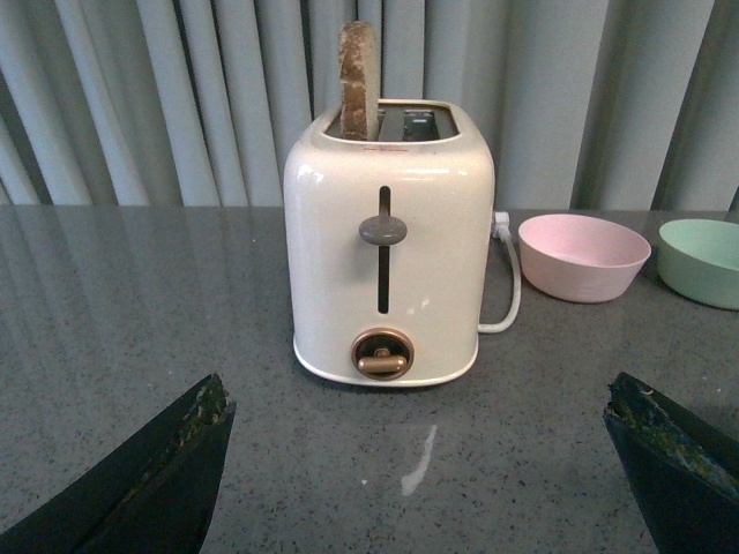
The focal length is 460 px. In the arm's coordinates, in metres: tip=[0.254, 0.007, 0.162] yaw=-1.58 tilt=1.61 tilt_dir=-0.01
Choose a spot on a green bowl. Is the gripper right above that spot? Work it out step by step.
Green bowl: pixel (714, 271)
Where the gripper would land: below the image
Gap right in the image: about 0.288 m
Gap up in the image: about 0.268 m
Image right, in the arm's axes = (cos(yaw), sin(yaw)) = (cos(-1.58), sin(-1.58)) = (-0.009, -1.000)
Image up, in the arm's axes = (-sin(yaw), cos(yaw)) = (1.000, -0.009)
Move = gap right * image right + gap up * image up = 0.288 * (-0.009, -1.000) + 0.268 * (1.000, -0.009) = (0.265, -0.290) m
Goal = tip + move = (0.254, 0.007) + (0.265, -0.290) = (0.519, -0.283) m
Distance to move = sqrt(0.265^2 + (-0.290)^2) = 0.393 m
Lined up (within 0.02 m)? 0.393 >= 0.02, so no
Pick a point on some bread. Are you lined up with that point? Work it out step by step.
Bread: pixel (358, 46)
Where the gripper would land: below the image
Gap right in the image: about -0.017 m
Gap up in the image: about 0.246 m
Image right, in the arm's axes = (cos(yaw), sin(yaw)) = (cos(-1.58), sin(-1.58)) = (-0.009, -1.000)
Image up, in the arm's axes = (-sin(yaw), cos(yaw)) = (1.000, -0.009)
Move = gap right * image right + gap up * image up = -0.017 * (-0.009, -1.000) + 0.246 * (1.000, -0.009) = (0.246, 0.015) m
Goal = tip + move = (0.254, 0.007) + (0.246, 0.015) = (0.500, 0.022) m
Distance to move = sqrt(0.246^2 + 0.015^2) = 0.246 m
Lined up (within 0.02 m)? 0.246 >= 0.02, so no
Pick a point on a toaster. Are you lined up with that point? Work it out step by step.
Toaster: pixel (388, 214)
Where the gripper would land: below the image
Gap right in the image: about 0.002 m
Gap up in the image: about 0.150 m
Image right, in the arm's axes = (cos(yaw), sin(yaw)) = (cos(-1.58), sin(-1.58)) = (-0.009, -1.000)
Image up, in the arm's axes = (-sin(yaw), cos(yaw)) = (1.000, -0.009)
Move = gap right * image right + gap up * image up = 0.002 * (-0.009, -1.000) + 0.150 * (1.000, -0.009) = (0.150, -0.003) m
Goal = tip + move = (0.254, 0.007) + (0.150, -0.003) = (0.404, 0.004) m
Distance to move = sqrt(0.150^2 + (-0.003)^2) = 0.150 m
Lined up (within 0.02 m)? 0.150 >= 0.02, so no
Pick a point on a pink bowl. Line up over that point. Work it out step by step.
Pink bowl: pixel (591, 245)
Where the gripper would land: below the image
Gap right in the image: about 0.225 m
Gap up in the image: about 0.359 m
Image right, in the arm's axes = (cos(yaw), sin(yaw)) = (cos(-1.58), sin(-1.58)) = (-0.009, -1.000)
Image up, in the arm's axes = (-sin(yaw), cos(yaw)) = (1.000, -0.009)
Move = gap right * image right + gap up * image up = 0.225 * (-0.009, -1.000) + 0.359 * (1.000, -0.009) = (0.357, -0.228) m
Goal = tip + move = (0.254, 0.007) + (0.357, -0.228) = (0.611, -0.221) m
Distance to move = sqrt(0.357^2 + (-0.228)^2) = 0.424 m
Lined up before the move (within 0.02 m)? 0.424 >= 0.02, so no
